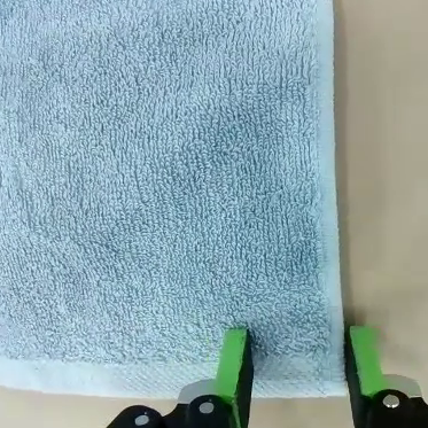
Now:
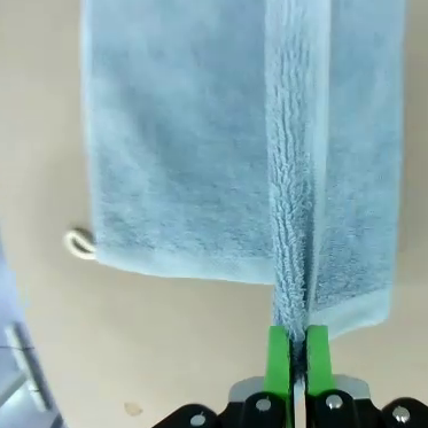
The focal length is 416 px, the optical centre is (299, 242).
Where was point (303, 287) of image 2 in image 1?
moved
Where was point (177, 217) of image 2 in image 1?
out of view
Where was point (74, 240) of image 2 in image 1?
out of view
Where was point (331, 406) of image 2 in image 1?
on the gripper
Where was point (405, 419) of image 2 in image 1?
on the gripper
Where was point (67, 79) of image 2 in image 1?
out of view
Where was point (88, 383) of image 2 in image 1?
out of view
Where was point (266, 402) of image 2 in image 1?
on the gripper
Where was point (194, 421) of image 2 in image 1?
on the gripper
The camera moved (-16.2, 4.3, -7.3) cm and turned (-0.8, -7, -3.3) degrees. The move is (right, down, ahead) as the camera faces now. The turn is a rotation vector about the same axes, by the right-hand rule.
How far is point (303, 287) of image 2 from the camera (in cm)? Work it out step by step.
Same point in image 1: it moved, so can't triangulate
Estimated depth ≈ 15.5 cm
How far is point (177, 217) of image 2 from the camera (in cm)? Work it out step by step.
Same point in image 1: out of view, so can't triangulate
Estimated depth ≈ 26.2 cm
